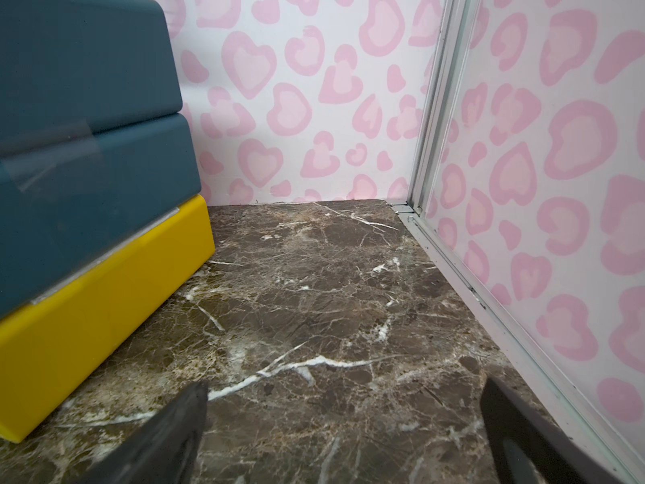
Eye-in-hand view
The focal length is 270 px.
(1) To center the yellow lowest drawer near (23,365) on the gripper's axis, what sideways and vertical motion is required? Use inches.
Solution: 7.5 inches left, 1.8 inches down
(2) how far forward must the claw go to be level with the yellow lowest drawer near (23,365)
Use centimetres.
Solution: 5.1 centimetres
